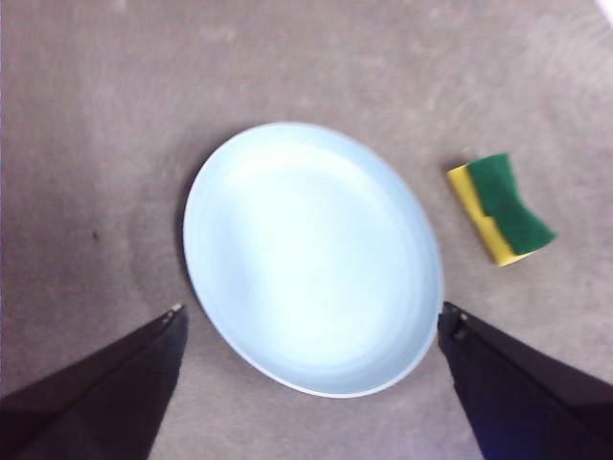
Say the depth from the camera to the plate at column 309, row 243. 32.8 cm
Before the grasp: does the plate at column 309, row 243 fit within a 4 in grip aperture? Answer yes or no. no
